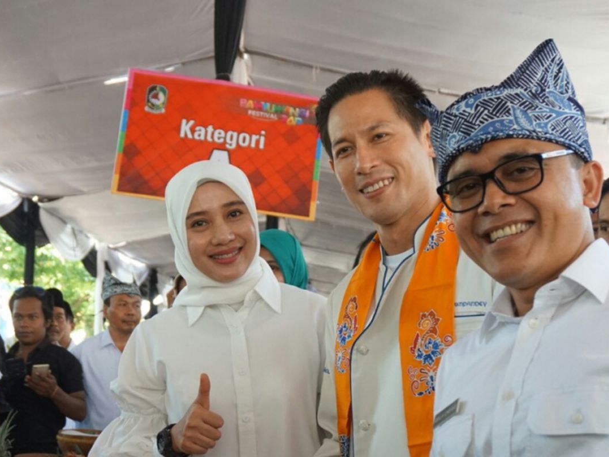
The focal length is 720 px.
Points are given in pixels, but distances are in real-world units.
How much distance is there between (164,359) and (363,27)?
3595 mm

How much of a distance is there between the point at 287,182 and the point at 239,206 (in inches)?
85.5

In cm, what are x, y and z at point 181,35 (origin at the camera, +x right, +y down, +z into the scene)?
(-102, -159, 597)

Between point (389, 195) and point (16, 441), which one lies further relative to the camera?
point (16, 441)

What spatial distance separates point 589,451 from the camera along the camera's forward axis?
44.7 inches

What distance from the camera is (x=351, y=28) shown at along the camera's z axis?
5.30 metres

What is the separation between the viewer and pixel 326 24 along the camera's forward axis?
5.36 metres

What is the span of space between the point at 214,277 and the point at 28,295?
2.94 meters

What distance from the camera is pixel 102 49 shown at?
5993mm

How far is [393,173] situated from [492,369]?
751 mm

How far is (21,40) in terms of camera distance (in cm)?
568

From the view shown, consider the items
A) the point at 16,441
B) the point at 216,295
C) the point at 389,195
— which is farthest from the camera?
the point at 16,441

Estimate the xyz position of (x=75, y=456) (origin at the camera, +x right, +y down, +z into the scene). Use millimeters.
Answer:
(-851, 845, 2684)

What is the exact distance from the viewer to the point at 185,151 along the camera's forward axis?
452 cm

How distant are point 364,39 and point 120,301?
2.63 metres

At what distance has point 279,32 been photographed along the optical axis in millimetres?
5728

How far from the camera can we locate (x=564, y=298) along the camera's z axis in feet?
4.26

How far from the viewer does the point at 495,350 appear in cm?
142

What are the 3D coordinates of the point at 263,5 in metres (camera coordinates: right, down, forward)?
(-0.31, -1.67, 5.40)

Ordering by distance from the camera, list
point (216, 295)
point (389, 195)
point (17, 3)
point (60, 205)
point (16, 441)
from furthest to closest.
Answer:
1. point (60, 205)
2. point (17, 3)
3. point (16, 441)
4. point (216, 295)
5. point (389, 195)

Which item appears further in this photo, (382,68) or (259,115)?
(382,68)

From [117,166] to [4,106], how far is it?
322 centimetres

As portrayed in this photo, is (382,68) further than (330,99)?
Yes
